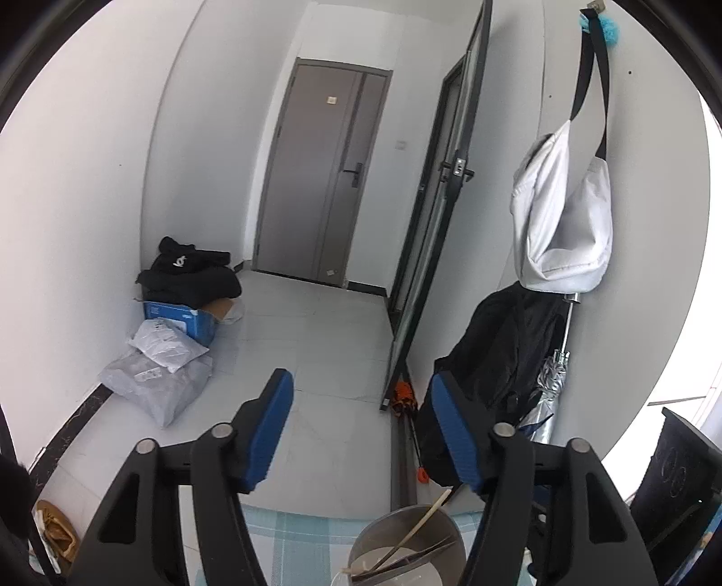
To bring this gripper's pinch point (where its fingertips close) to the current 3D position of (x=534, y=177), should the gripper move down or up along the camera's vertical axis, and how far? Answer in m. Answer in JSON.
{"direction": "up", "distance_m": 0.236}

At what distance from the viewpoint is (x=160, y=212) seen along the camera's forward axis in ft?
3.19

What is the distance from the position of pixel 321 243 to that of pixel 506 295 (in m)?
2.04

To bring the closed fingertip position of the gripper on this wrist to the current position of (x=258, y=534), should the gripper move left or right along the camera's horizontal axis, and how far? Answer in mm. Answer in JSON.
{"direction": "left", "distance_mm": 129}

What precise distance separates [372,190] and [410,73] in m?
1.17

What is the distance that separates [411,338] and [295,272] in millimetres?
1705

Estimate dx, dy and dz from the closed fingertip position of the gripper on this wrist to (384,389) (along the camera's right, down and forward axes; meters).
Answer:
(0.107, 0.331, 1.082)

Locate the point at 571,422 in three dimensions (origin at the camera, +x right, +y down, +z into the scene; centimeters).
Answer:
(36.3, 19.7, 34.6)

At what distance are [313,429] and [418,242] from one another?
4.710 ft

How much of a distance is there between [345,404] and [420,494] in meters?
0.50

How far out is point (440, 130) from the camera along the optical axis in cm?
166.8

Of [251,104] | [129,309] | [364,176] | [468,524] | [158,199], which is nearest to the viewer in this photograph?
[468,524]

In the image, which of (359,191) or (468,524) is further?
(359,191)

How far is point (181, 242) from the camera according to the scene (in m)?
1.24

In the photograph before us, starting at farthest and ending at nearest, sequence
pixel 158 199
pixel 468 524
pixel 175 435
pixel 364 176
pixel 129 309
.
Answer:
pixel 364 176 > pixel 158 199 > pixel 129 309 > pixel 175 435 > pixel 468 524

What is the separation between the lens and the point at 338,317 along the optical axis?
192.8cm

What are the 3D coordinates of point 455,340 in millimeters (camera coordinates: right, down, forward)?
(327, 113, 921)

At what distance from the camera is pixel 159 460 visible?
6.3 centimetres

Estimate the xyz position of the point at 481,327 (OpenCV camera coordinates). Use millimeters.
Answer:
(253, 41, 543)

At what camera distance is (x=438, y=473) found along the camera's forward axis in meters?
0.50

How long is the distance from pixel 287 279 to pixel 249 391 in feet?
4.80

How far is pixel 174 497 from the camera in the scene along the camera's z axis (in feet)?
0.21

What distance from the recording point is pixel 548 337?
1.287 feet

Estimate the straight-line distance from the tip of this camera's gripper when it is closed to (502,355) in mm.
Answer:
357

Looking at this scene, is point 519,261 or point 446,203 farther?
point 446,203

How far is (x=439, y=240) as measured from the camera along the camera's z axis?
84.2 cm

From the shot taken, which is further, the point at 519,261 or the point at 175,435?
the point at 175,435
